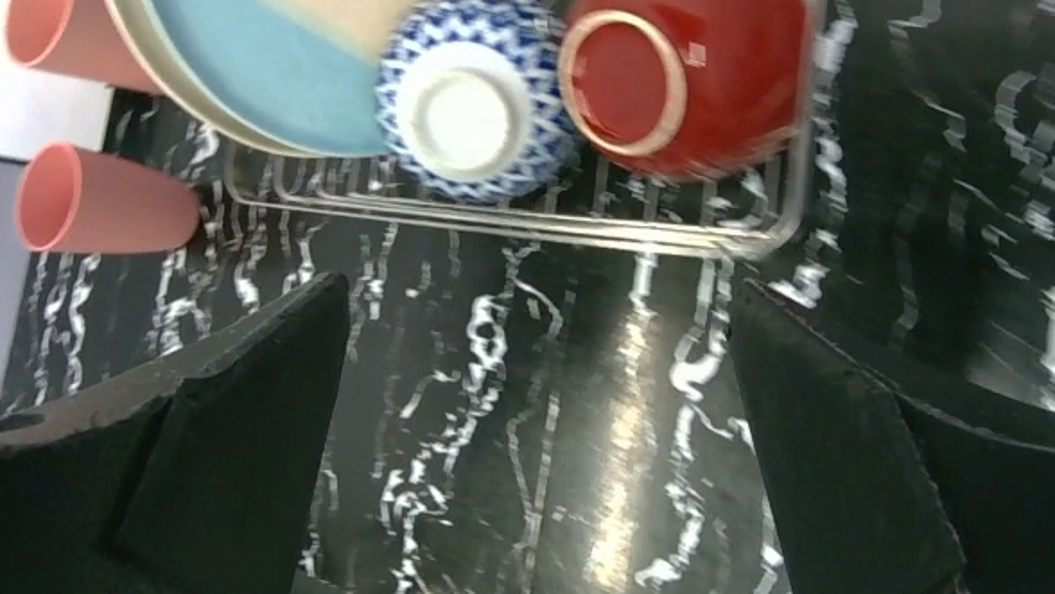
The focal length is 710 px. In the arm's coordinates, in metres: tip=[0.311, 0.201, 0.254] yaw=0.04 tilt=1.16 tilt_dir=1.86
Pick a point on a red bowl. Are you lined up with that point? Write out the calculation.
Red bowl: at (682, 45)
Spot straight below the gripper: (767, 335)
Offset right in the image ≈ 0.002 m
Offset up in the image ≈ 0.105 m
Image right, in the arm's axes = (cos(yaw), sin(yaw)) = (cos(0.04), sin(0.04)) = (0.999, 0.040)
Image up, in the arm's axes = (-sin(yaw), cos(yaw)) = (-0.040, 0.999)
Move = offset right * image right + offset up * image up = 0.002 * (0.999, 0.040) + 0.105 * (-0.040, 0.999) = (-0.002, 0.105) m
Target = tip + move = (0.311, 0.201) + (-0.002, 0.105) = (0.309, 0.306) m
Length of the move = sqrt((-0.002)^2 + 0.105^2) = 0.105 m
Lined up (within 0.02 m)? 0.105 >= 0.02, so no
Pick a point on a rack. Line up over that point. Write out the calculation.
Rack: at (741, 216)
Spot straight below the gripper: (767, 335)
Offset right in the image ≈ -0.008 m
Offset up in the image ≈ 0.061 m
Image right, in the arm's axes = (cos(yaw), sin(yaw)) = (cos(0.04), sin(0.04)) = (0.999, 0.040)
Image up, in the arm's axes = (-sin(yaw), cos(yaw)) = (-0.040, 0.999)
Move = offset right * image right + offset up * image up = -0.008 * (0.999, 0.040) + 0.061 * (-0.040, 0.999) = (-0.010, 0.061) m
Target = tip + move = (0.311, 0.201) + (-0.010, 0.061) = (0.301, 0.262) m
Length of the move = sqrt((-0.010)^2 + 0.061^2) = 0.062 m
Already lined up (within 0.02 m)? 0.062 >= 0.02, so no
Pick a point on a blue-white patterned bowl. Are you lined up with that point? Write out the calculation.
Blue-white patterned bowl: at (474, 121)
Spot straight below the gripper: (767, 335)
Offset right in the image ≈ -0.104 m
Offset up in the image ≈ 0.097 m
Image right, in the arm's axes = (cos(yaw), sin(yaw)) = (cos(0.04), sin(0.04)) = (0.999, 0.040)
Image up, in the arm's axes = (-sin(yaw), cos(yaw)) = (-0.040, 0.999)
Move = offset right * image right + offset up * image up = -0.104 * (0.999, 0.040) + 0.097 * (-0.040, 0.999) = (-0.108, 0.093) m
Target = tip + move = (0.311, 0.201) + (-0.108, 0.093) = (0.203, 0.294) m
Length of the move = sqrt((-0.108)^2 + 0.093^2) = 0.143 m
Lined up (within 0.02 m)? 0.143 >= 0.02, so no
